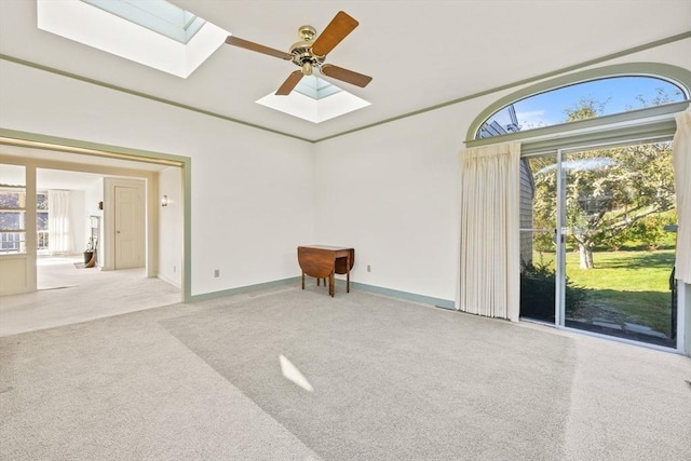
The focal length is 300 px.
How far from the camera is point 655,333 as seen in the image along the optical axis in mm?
2812

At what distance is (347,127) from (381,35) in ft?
7.81

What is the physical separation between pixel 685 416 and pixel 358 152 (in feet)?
14.3

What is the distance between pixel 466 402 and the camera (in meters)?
1.89

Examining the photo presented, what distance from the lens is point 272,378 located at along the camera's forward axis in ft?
7.09

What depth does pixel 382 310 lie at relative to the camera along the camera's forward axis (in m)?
3.81

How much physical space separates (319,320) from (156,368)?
1626mm

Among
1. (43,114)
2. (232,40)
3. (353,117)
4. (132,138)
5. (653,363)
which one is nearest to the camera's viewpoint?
(232,40)

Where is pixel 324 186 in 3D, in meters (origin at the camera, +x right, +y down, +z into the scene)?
(-0.39, -0.82, 5.50)

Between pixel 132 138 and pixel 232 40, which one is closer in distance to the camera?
pixel 232 40

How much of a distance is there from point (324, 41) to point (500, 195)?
254 centimetres

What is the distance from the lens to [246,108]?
4.05 metres

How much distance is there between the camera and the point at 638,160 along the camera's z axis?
9.27ft

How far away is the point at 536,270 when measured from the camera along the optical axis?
134 inches

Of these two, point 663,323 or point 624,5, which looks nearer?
point 624,5

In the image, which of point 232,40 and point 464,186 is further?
point 464,186

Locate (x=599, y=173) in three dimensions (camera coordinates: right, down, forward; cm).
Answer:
(258, -58, 301)

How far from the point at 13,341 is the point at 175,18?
3.42 meters

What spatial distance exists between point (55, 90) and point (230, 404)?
11.8 feet

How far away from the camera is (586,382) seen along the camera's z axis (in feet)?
6.98

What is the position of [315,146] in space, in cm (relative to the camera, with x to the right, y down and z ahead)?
(-57, -161, 565)

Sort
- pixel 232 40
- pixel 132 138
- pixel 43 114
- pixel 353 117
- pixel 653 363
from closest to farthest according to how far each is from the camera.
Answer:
pixel 232 40
pixel 653 363
pixel 43 114
pixel 132 138
pixel 353 117

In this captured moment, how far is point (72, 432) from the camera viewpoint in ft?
5.25
